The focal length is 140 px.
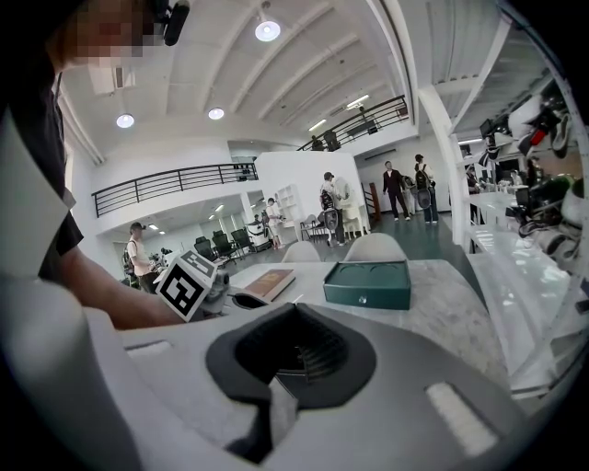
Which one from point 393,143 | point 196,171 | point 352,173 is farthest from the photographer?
point 196,171

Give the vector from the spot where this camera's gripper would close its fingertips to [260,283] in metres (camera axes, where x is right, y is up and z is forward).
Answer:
(-0.155, -0.185, 0.529)

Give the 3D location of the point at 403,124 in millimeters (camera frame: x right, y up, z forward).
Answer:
(3345, 3375, 2924)

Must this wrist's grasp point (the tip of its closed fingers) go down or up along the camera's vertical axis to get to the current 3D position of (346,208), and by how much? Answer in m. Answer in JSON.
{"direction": "up", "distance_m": 0.735}

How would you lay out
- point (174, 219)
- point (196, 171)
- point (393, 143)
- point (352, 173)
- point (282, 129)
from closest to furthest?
point (352, 173) < point (393, 143) < point (196, 171) < point (174, 219) < point (282, 129)

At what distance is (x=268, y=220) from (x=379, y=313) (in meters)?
5.081

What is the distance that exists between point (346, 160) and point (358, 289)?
3.743 m

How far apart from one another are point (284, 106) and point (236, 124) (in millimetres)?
2535

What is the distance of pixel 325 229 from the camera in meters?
4.282

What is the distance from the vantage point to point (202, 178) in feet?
15.035

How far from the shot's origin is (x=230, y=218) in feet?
25.768

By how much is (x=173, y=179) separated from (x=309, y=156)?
15.978ft

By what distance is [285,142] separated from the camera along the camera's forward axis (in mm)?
7011

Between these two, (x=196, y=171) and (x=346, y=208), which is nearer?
(x=346, y=208)

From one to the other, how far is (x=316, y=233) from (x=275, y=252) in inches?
58.72

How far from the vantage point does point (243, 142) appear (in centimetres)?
581.4

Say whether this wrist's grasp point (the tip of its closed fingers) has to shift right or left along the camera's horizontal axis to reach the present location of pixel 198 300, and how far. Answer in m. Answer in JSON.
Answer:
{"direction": "left", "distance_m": 0.118}

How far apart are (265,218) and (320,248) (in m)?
2.621

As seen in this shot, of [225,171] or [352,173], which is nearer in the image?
[352,173]

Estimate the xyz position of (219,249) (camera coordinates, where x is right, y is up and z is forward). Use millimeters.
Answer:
(-2623, -540, 4493)

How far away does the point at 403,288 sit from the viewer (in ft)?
0.961

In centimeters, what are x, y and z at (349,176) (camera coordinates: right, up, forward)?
(142.7, 152.3, 333.6)

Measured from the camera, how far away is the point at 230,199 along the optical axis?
561.8 cm

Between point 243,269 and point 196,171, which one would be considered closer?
point 243,269

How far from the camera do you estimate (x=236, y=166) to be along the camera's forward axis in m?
5.589

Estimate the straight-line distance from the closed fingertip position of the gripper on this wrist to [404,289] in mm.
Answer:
357

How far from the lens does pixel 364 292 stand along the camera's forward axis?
13.76 inches
